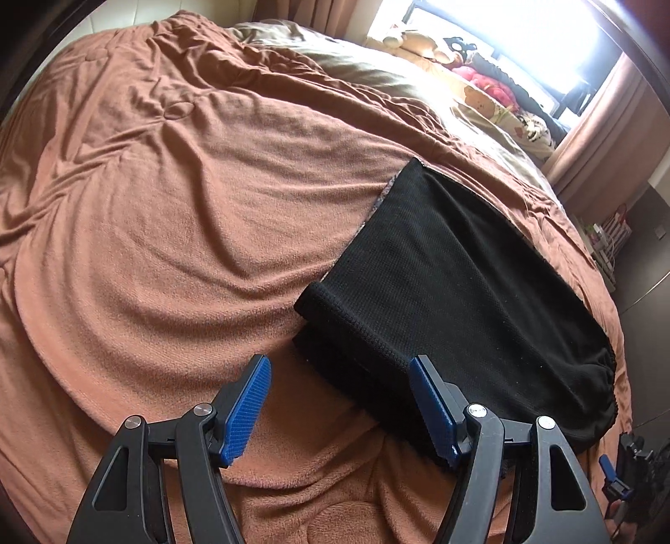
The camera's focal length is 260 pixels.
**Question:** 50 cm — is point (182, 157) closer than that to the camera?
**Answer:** yes

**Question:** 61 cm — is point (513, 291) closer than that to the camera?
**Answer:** yes

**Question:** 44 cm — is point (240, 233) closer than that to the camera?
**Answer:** yes

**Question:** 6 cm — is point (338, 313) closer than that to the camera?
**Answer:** no

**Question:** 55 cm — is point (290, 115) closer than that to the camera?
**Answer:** yes

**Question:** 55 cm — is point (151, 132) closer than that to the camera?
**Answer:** yes

